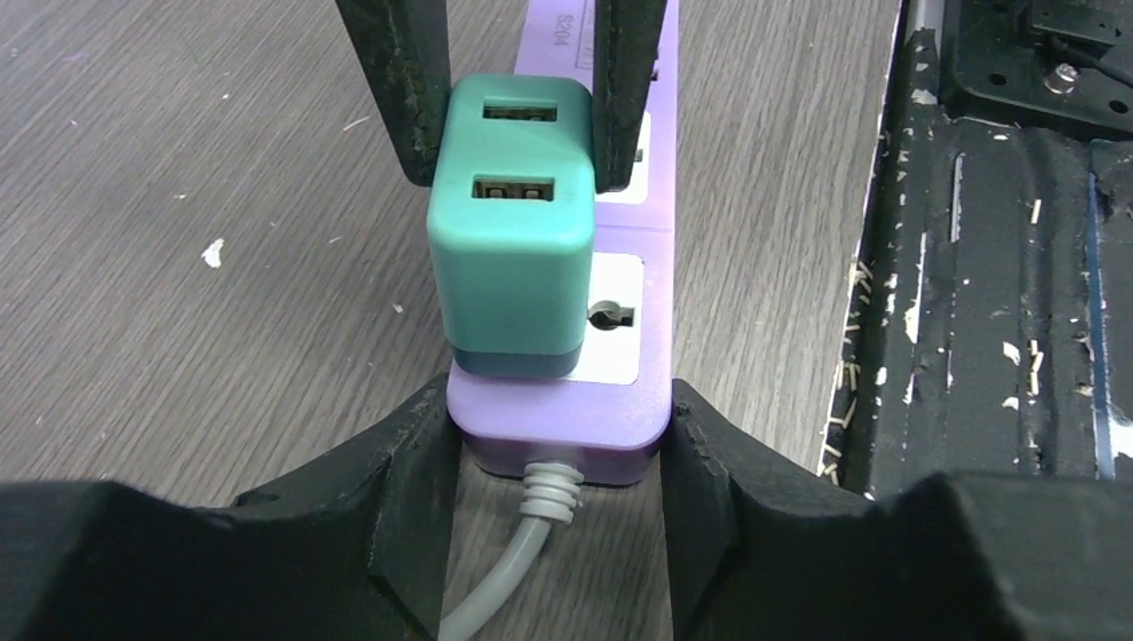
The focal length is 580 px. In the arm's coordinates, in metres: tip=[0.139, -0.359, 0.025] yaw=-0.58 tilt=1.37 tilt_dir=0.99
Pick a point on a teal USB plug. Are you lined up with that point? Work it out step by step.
Teal USB plug: at (513, 180)
Where the gripper would land if lowered straight down: (556, 393)
Error right in the picture ≈ -0.005 m
Error up in the picture ≈ 0.006 m
Picture right, in the arm's axes = (cos(yaw), sin(yaw)) = (cos(-0.58), sin(-0.58)) = (0.836, -0.548)
Picture up, in the arm's axes = (-sin(yaw), cos(yaw)) = (0.548, 0.836)
Move = error right × picture right + error up × picture up = -0.005 × (0.836, -0.548) + 0.006 × (0.548, 0.836) = (-0.001, 0.008) m
Target = tip + move = (0.139, -0.359) + (-0.001, 0.008) = (0.138, -0.351) m
Distance to move = √((-0.001)² + 0.008²) = 0.008 m
Lined up (within 0.02 m)? 0.008 < 0.02, so yes
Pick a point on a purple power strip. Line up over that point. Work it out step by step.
Purple power strip: at (588, 426)
Where the gripper would land if lowered straight down: (556, 393)
Error right in the picture ≈ 0.007 m
Error up in the picture ≈ -0.018 m
Picture right, in the arm's axes = (cos(yaw), sin(yaw)) = (cos(-0.58), sin(-0.58)) = (0.836, -0.548)
Picture up, in the arm's axes = (-sin(yaw), cos(yaw)) = (0.548, 0.836)
Move = error right × picture right + error up × picture up = 0.007 × (0.836, -0.548) + (-0.018) × (0.548, 0.836) = (-0.004, -0.019) m
Target = tip + move = (0.139, -0.359) + (-0.004, -0.019) = (0.135, -0.378) m
Distance to move = √((-0.004)² + (-0.019)²) = 0.019 m
Lined up before moving (within 0.02 m)? 0.019 < 0.02, so yes
